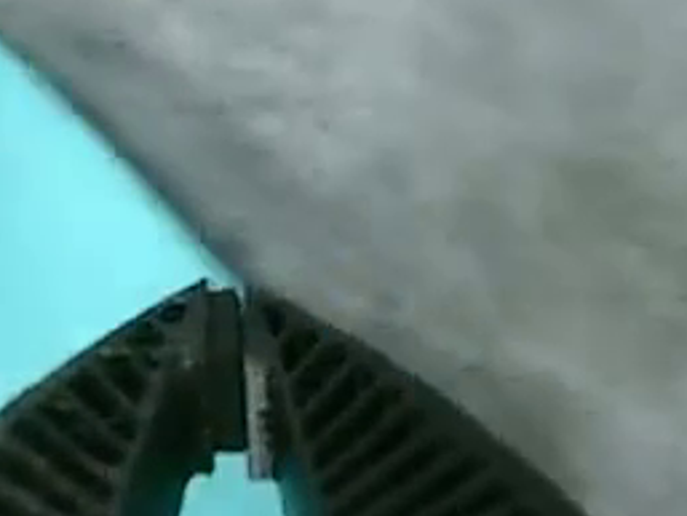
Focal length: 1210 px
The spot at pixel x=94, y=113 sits 14.1 cm from the camera.
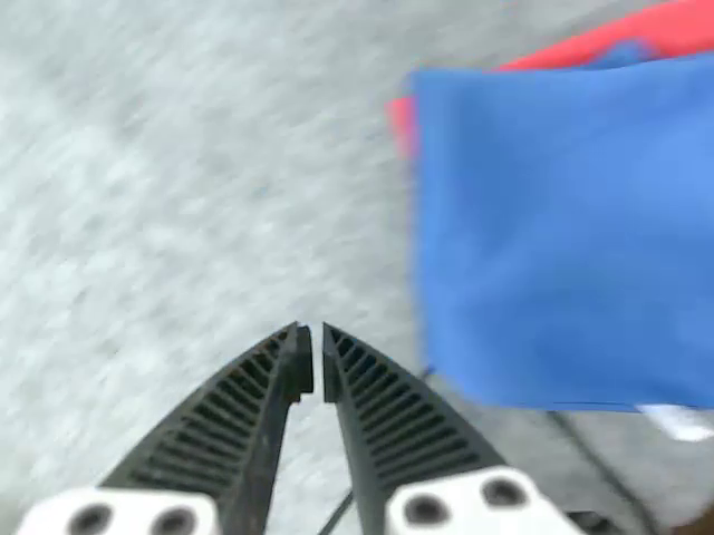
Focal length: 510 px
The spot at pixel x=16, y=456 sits 31.7 cm from the camera.
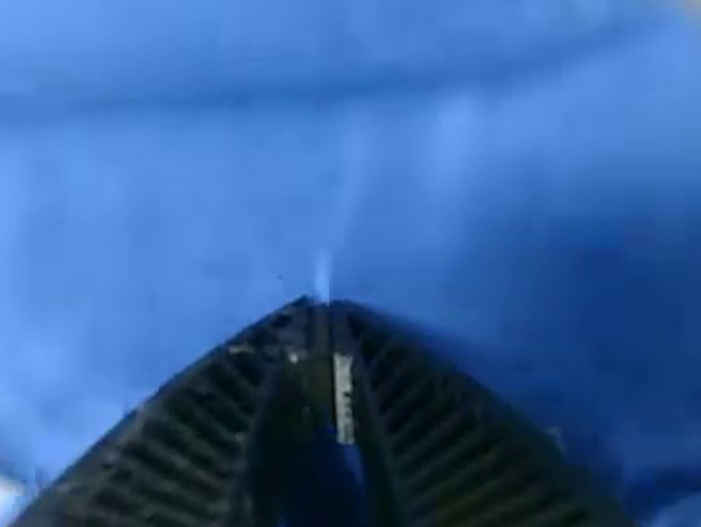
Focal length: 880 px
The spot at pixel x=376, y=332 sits 12.3 cm from the camera.
